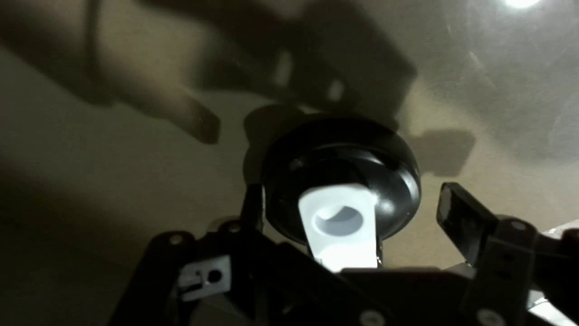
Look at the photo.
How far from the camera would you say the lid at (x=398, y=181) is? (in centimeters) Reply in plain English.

In this image, the depth of the lid at (x=398, y=181) is roughly 17.0 centimeters.

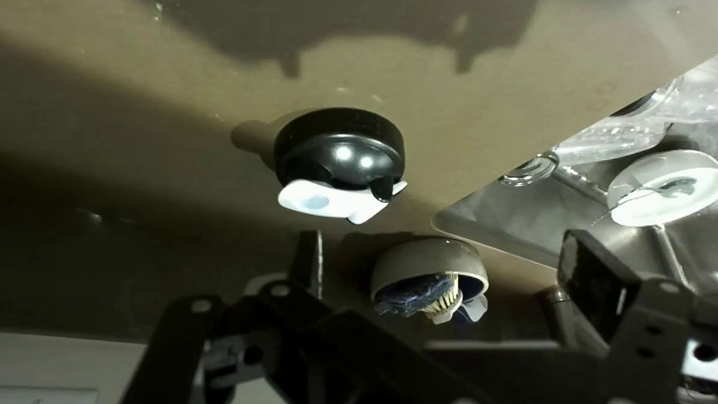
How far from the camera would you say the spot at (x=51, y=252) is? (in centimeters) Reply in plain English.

In this image, the depth of the spot at (x=51, y=252) is roughly 36.8 centimeters.

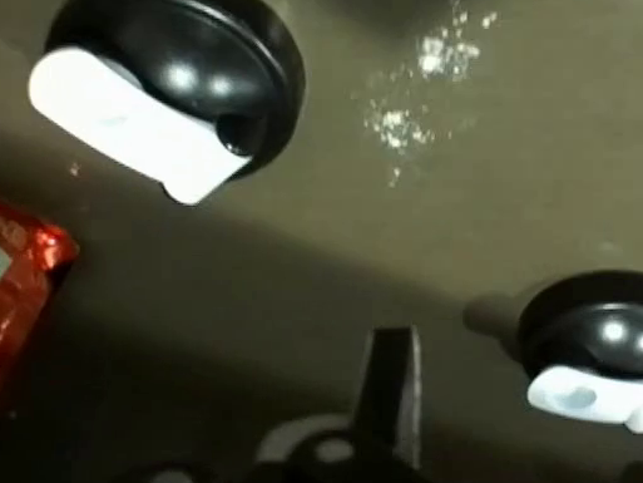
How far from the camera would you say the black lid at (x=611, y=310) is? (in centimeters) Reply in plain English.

In this image, the depth of the black lid at (x=611, y=310) is roughly 42.1 centimeters.

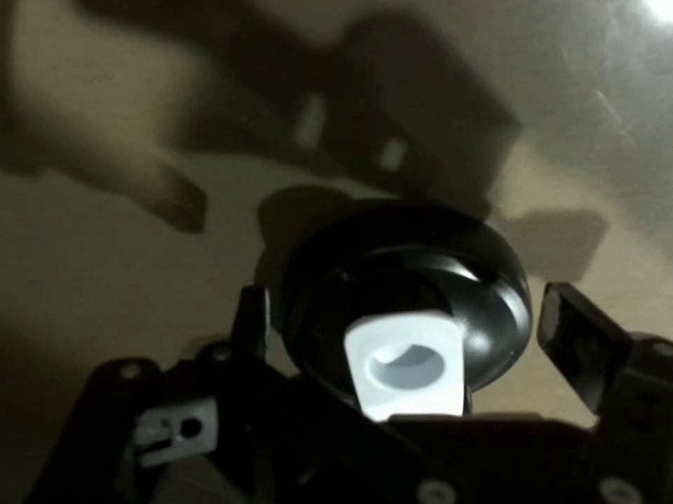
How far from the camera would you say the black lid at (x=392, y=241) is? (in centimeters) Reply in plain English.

In this image, the depth of the black lid at (x=392, y=241) is roughly 16.5 centimeters.

